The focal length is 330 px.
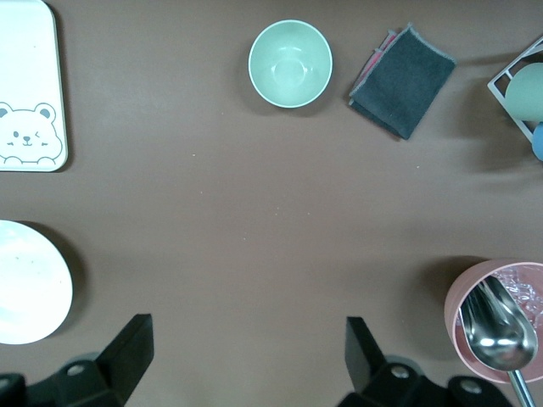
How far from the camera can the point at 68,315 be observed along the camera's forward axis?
0.593 m

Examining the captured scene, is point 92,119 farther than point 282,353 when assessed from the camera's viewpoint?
No

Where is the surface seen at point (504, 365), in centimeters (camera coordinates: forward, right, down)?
(48.9, 34.7, 24.2)

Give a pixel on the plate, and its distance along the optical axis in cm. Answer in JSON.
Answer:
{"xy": [32, 284], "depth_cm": 57.7}

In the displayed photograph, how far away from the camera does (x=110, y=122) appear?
0.533 m

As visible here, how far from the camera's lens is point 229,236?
0.561 m

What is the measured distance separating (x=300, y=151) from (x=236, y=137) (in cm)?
10.7

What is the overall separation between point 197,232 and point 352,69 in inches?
14.40

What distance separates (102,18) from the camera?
0.507m

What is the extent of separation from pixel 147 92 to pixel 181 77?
0.060 meters

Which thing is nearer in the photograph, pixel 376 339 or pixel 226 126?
pixel 226 126

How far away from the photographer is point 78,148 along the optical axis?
541 mm

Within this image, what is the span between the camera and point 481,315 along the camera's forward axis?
51.5 centimetres

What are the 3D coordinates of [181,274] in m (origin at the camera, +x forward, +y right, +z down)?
(0.574, -0.162, 0.122)

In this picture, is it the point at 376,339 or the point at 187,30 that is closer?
the point at 187,30

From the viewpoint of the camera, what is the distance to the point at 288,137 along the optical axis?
53.1cm

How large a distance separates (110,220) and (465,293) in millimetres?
572

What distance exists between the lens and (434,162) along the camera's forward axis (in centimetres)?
53.2
